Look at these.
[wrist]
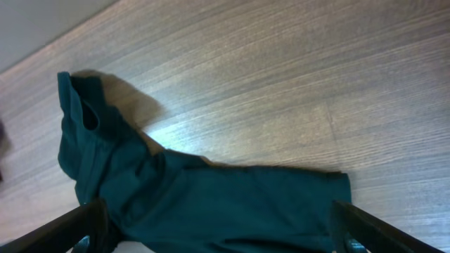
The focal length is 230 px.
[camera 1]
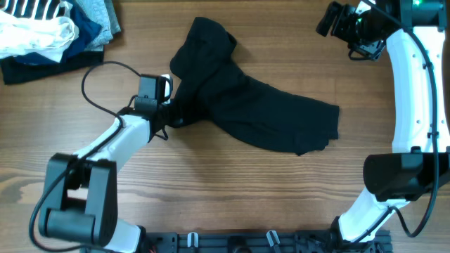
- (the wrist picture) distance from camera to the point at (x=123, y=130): 39.8 centimetres
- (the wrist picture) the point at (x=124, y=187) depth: 37.3 centimetres
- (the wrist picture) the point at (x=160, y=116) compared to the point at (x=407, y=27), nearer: the point at (x=407, y=27)
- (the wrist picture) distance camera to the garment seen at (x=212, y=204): 37.1 centimetres
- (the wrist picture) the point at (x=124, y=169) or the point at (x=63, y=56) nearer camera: the point at (x=124, y=169)
